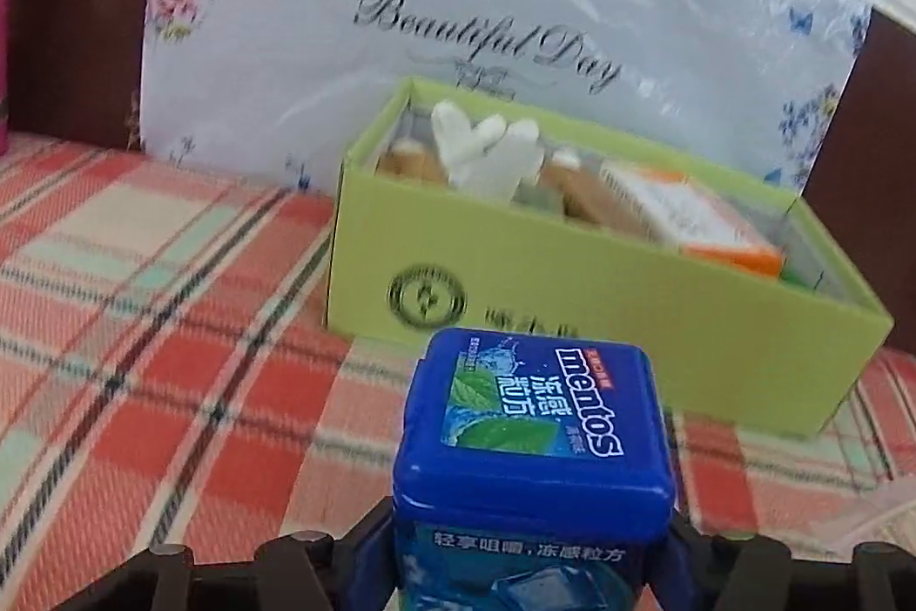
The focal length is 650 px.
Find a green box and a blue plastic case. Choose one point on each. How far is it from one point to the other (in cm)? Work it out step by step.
Green box: pixel (741, 347), depth ~ 30.4 cm
Blue plastic case: pixel (533, 492), depth ~ 10.8 cm
Gap in the image plane ~ 10.9 cm
Depth gap = 30.4 - 10.8 = 19.6 cm
Straight-line distance = sqrt(gap in the image plane**2 + depth gap**2) = sqrt(10.9**2 + 19.6**2) = 22.4 cm
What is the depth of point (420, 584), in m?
0.118
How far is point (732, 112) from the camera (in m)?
0.398
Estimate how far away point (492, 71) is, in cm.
38.8
